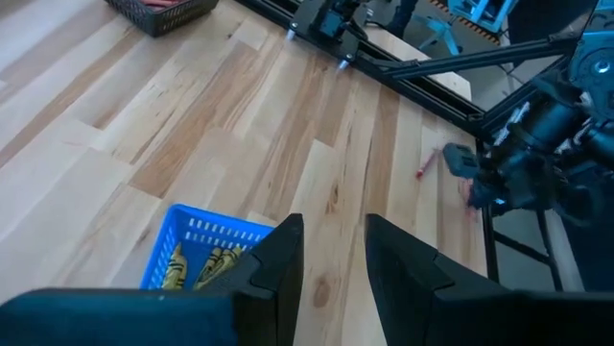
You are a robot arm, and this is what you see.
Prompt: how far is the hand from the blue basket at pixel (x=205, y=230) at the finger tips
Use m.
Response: 0.217

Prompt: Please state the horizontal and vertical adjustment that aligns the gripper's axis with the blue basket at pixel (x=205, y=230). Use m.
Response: 0.109 left, 0.094 down

